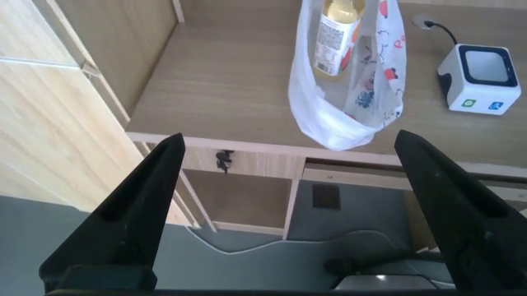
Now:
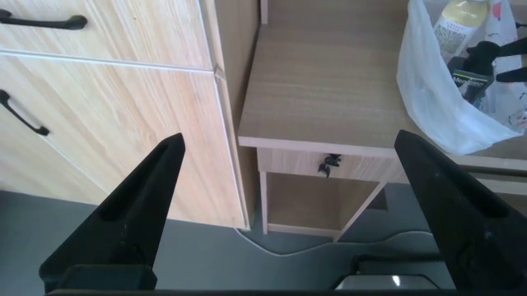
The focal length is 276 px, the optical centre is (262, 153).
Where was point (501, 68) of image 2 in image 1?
[387, 64]
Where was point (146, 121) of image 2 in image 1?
[45, 116]
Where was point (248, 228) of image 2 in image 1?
[198, 226]
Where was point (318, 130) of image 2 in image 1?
[203, 125]
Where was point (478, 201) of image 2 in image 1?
on the gripper
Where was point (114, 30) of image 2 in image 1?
out of view
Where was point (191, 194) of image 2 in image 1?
hidden
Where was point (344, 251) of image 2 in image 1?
[292, 249]
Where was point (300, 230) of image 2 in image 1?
[246, 228]
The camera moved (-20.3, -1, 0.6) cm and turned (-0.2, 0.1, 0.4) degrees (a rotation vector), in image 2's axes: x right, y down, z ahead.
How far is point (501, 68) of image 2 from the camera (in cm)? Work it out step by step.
In image 1: (387, 64)
Lens distortion: small
Corrected for the turn = (387, 64) rotated by (0.2, -0.1, -0.4) degrees = (386, 62)
Parallax in x = 386 − 501 = -115 px
Pixels from centre = 386 − 262 = 124 px
Depth = (focal length × move right − pixels from centre × move ahead) ÷ parallax = (276 × (-20.3) − 124 × 0.6) ÷ (-115) = (-5602.8 − 74.4) ÷ (-115) = -5677.2 ÷ (-115) = 49.4 cm
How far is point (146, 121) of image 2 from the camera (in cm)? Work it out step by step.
In image 1: (45, 116)
Lens distortion: small
Corrected for the turn = (45, 116) rotated by (0.2, -0.1, -0.4) degrees = (44, 116)
Parallax in x = 44 − 146 = -102 px
Pixels from centre = 44 − 262 = -218 px
Depth = (focal length × move right − pixels from centre × move ahead) ÷ parallax = (276 × (-20.3) − (-218) × 0.6) ÷ (-102) = (-5602.8 − (-130.8)) ÷ (-102) = -5472 ÷ (-102) = 53.6 cm
